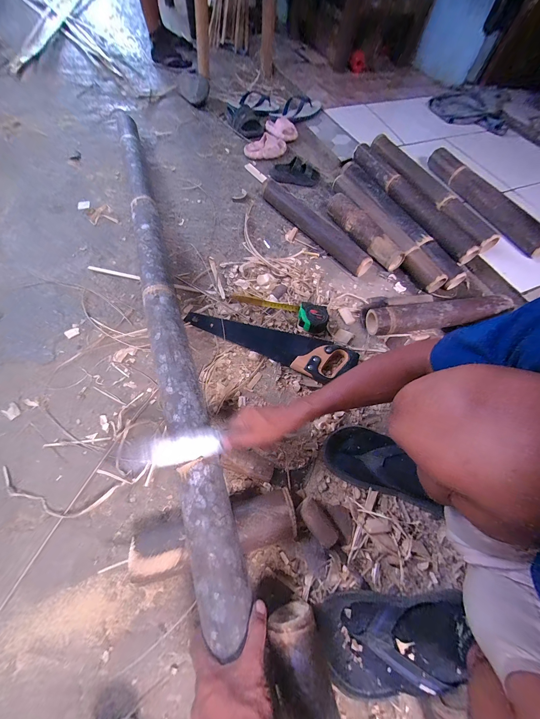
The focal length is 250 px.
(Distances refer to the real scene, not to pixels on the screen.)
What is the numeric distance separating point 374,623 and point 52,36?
2.62 meters

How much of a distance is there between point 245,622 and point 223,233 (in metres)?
0.94

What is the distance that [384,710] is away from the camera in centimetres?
38.7

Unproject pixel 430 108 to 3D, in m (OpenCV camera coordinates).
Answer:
(0.752, -1.180, 1.192)

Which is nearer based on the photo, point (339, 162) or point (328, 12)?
point (339, 162)

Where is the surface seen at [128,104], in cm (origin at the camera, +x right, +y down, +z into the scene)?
(-63.2, -114.3, 113.4)

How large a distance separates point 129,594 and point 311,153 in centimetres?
145.2

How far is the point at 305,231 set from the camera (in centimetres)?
86.2

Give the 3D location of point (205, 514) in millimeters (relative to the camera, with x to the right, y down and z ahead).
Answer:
(-100, 242, 396)

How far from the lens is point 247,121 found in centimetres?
107.1

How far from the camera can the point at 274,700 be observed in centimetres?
33.7

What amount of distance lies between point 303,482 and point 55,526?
47.0 cm

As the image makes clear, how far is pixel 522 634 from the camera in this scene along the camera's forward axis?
239 millimetres

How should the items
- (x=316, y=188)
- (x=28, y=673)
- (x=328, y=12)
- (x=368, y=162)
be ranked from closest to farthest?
(x=28, y=673) < (x=368, y=162) < (x=316, y=188) < (x=328, y=12)

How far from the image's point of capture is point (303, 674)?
34.6cm

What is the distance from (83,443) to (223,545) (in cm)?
37.1

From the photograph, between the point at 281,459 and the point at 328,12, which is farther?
the point at 328,12

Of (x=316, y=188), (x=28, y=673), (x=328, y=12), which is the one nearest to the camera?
(x=28, y=673)

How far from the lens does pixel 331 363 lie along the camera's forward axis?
651mm

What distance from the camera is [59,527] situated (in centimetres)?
46.5

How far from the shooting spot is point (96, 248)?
2.581 ft

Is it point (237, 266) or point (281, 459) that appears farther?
point (237, 266)

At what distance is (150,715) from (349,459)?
1.609ft
